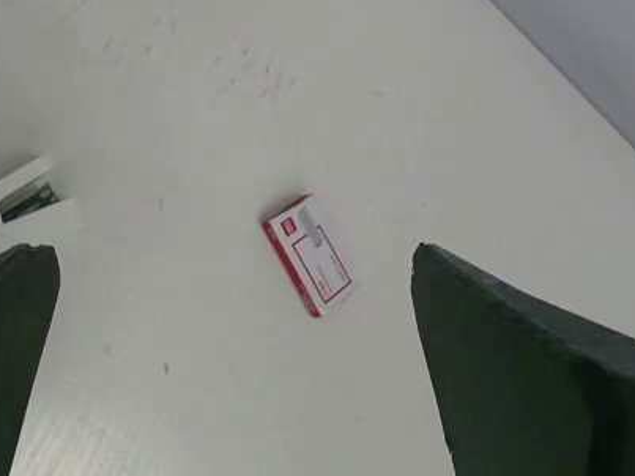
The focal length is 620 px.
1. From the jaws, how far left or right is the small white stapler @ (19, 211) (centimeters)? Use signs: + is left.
+10.1
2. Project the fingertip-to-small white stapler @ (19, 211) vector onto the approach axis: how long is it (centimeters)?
9.3
